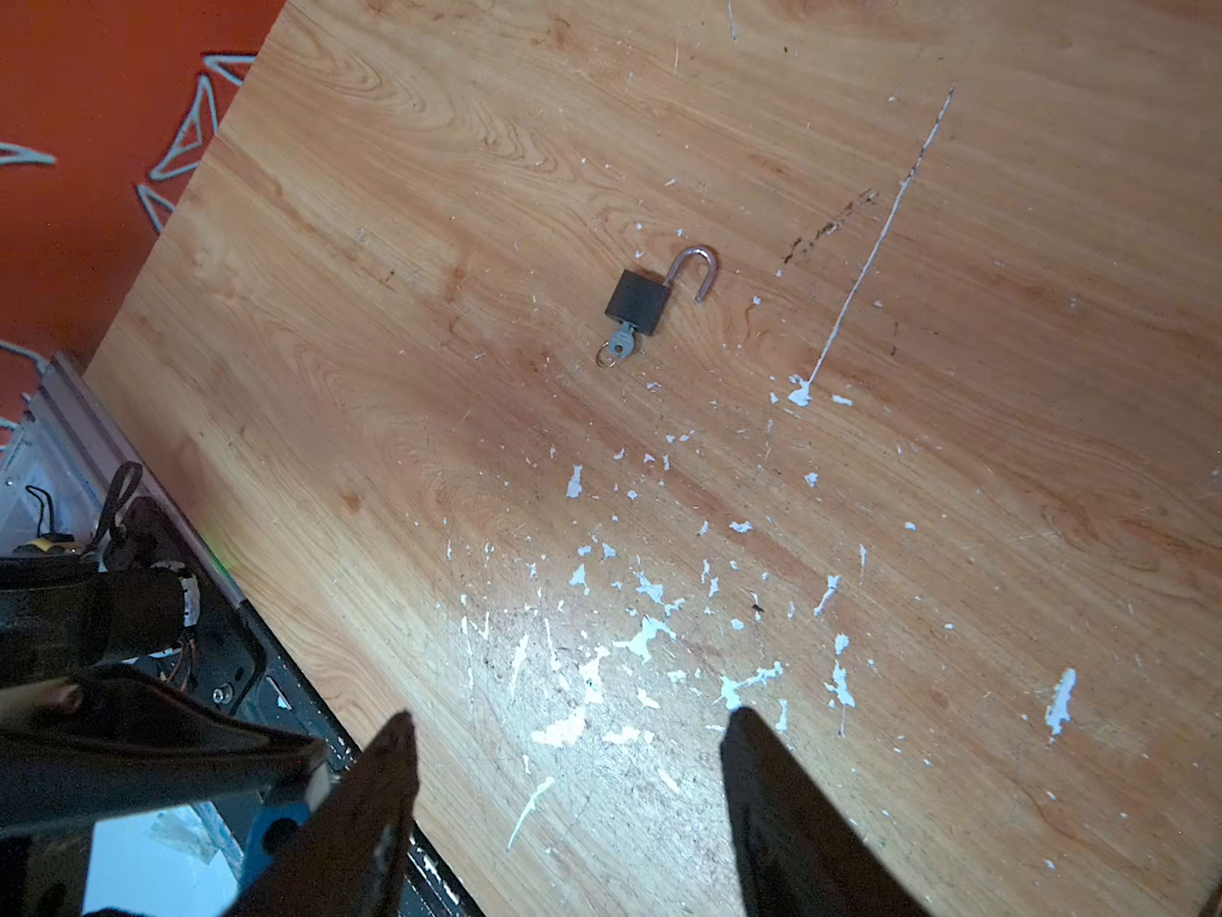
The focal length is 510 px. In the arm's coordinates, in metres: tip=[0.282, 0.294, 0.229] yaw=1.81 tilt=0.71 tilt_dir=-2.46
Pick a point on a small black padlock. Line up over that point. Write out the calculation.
Small black padlock: at (639, 302)
Where the gripper would land: (702, 598)
Offset right in the image: about -0.028 m
Offset up in the image: about 0.164 m
Image right, in the arm's axes = (cos(yaw), sin(yaw)) = (cos(1.81), sin(1.81)) = (-0.237, 0.972)
Image up, in the arm's axes = (-sin(yaw), cos(yaw)) = (-0.972, -0.237)
Move = offset right * image right + offset up * image up = -0.028 * (-0.237, 0.972) + 0.164 * (-0.972, -0.237) = (-0.153, -0.066) m
New position = tip + move = (0.282, 0.294) + (-0.153, -0.066) = (0.129, 0.228) m
Length of the move = sqrt((-0.153)^2 + (-0.066)^2) = 0.167 m
Lined up before moving (within 0.02 m)? 0.167 >= 0.02, so no
